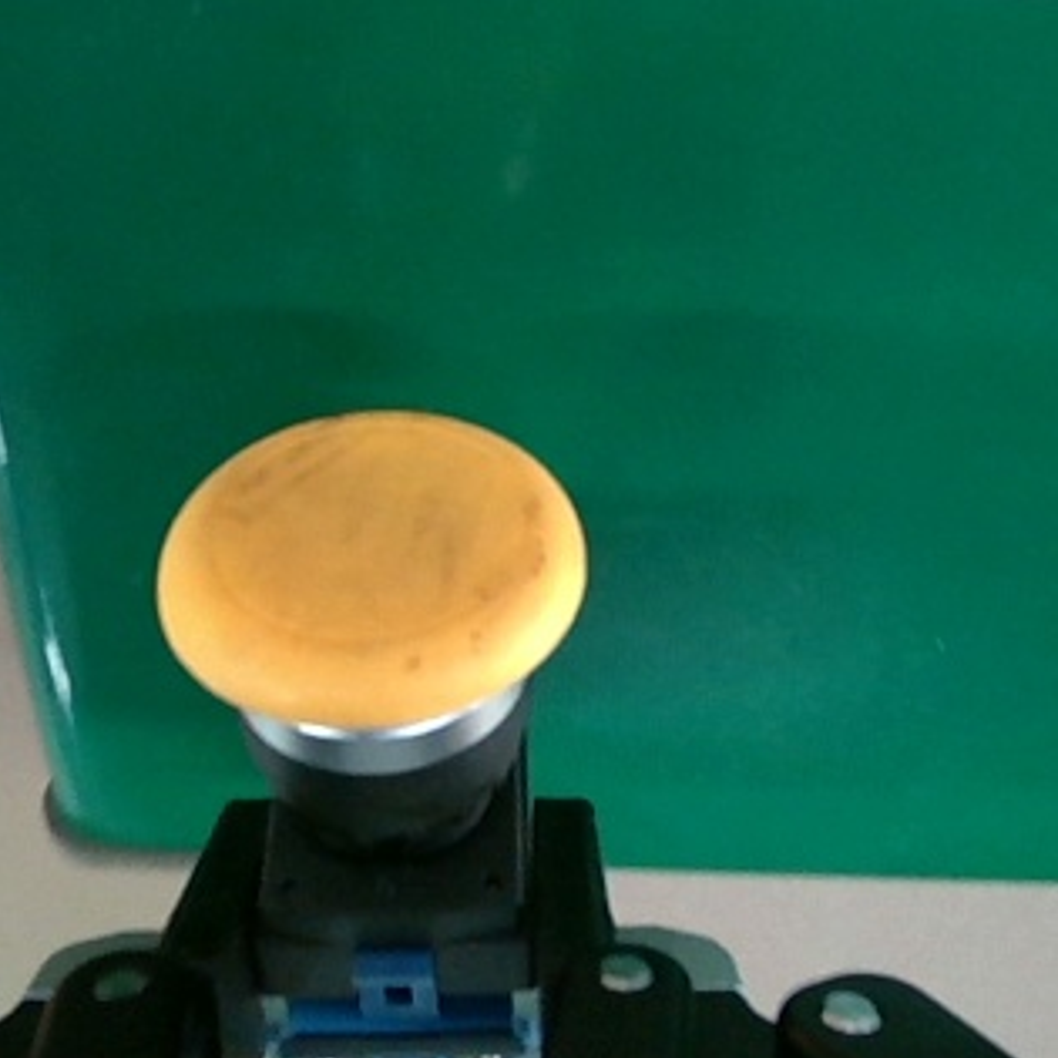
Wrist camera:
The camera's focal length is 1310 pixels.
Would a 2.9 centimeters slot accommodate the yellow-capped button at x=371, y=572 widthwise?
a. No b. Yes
a.
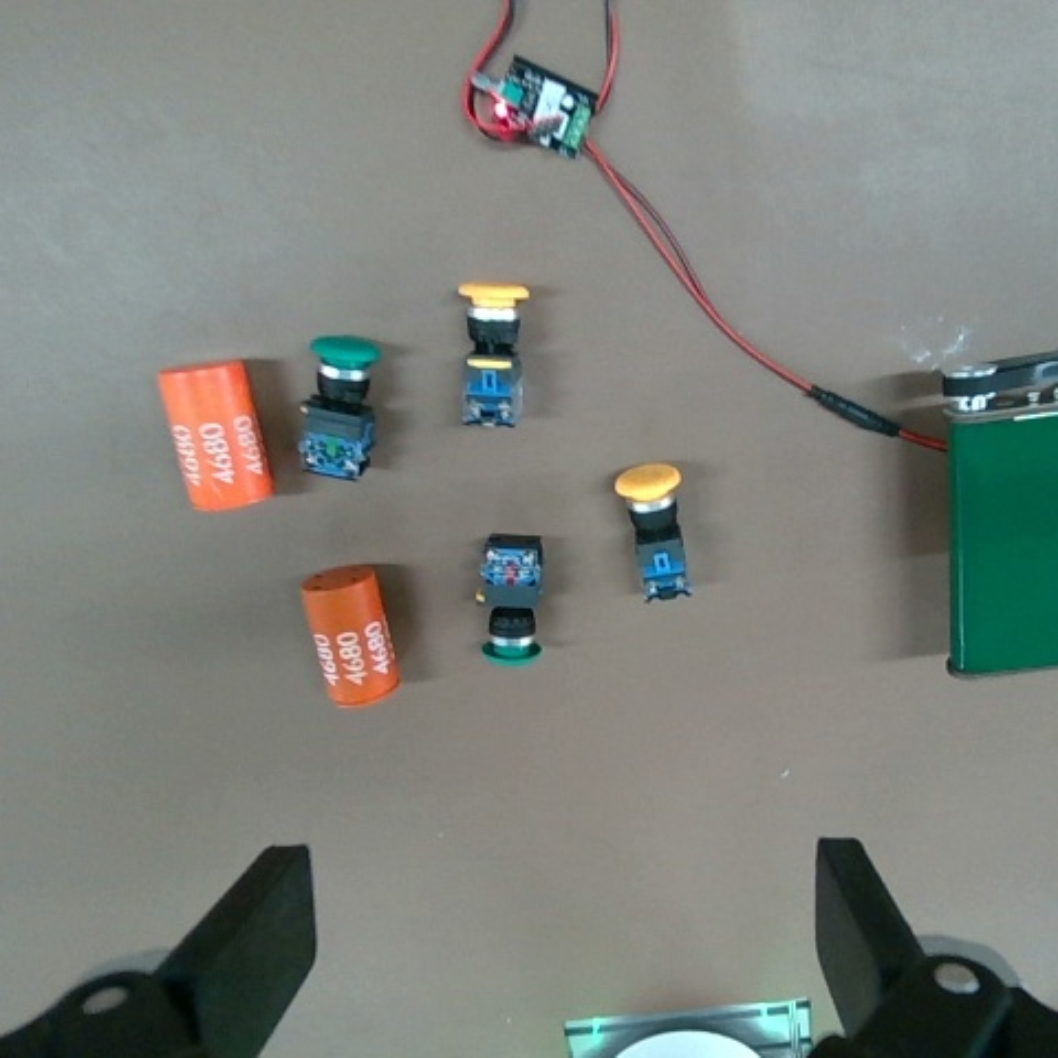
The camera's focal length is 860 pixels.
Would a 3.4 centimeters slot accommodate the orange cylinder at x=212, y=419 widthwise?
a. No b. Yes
a.
